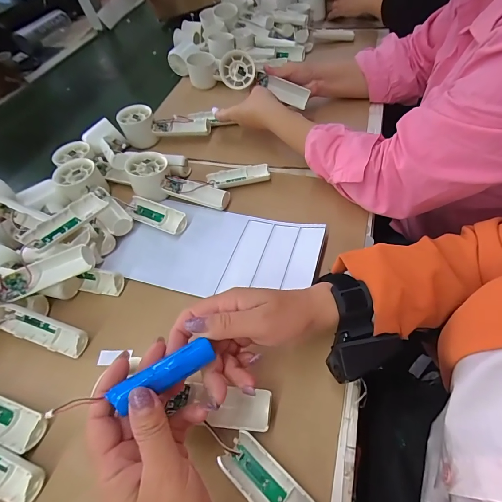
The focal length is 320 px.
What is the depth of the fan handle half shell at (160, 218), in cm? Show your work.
Edges: (128, 205), (186, 227)
Actual size ≈ 8.6 cm
Size in the image = √((186 − 128)² + (227 − 205)²) = 62 px
Distance = focal length × actual size ÷ size in the image = 320 × 8.6 ÷ 62 = 44.4 cm
